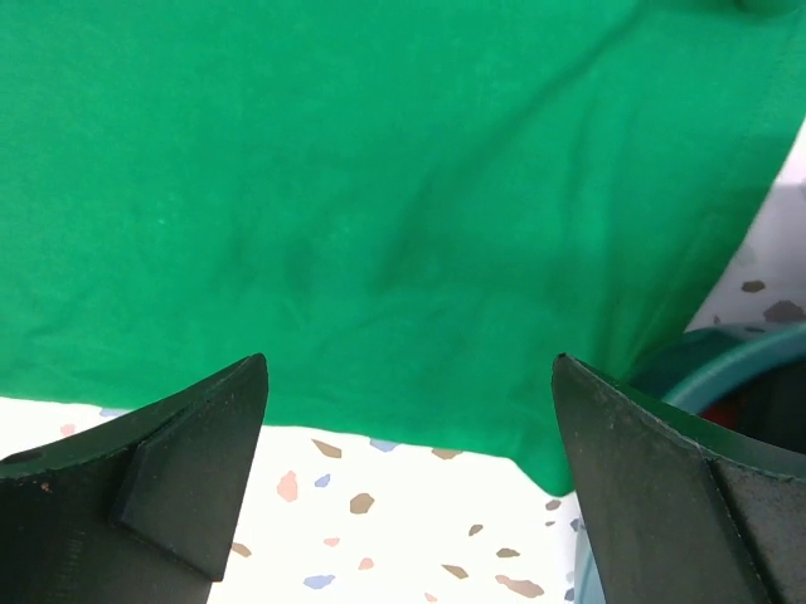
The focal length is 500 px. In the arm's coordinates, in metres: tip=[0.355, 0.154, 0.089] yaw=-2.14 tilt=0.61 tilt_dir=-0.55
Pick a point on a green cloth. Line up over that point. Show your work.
Green cloth: at (409, 200)
Where the gripper would land: (411, 303)
Gap right in the image ≈ -0.001 m
Gap up in the image ≈ 0.046 m
Image right, in the arm's axes = (cos(yaw), sin(yaw)) = (cos(-2.14), sin(-2.14)) = (-0.539, -0.842)
Image up, in the arm's axes = (-sin(yaw), cos(yaw)) = (0.842, -0.539)
Move = gap right · image right + gap up · image up = -0.001 · (-0.539, -0.842) + 0.046 · (0.842, -0.539) = (0.039, -0.024) m
New position = tip + move = (0.355, 0.154) + (0.039, -0.024) = (0.394, 0.130) m
Distance to move = √(0.039² + (-0.024)²) = 0.046 m
Lined up already (within 0.02 m)? 0.046 ≥ 0.02, so no
